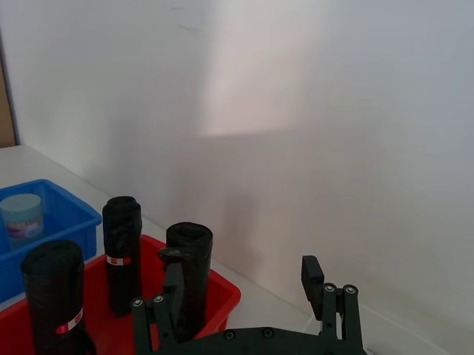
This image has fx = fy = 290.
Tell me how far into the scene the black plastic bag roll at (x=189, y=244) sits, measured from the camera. 11.0in.
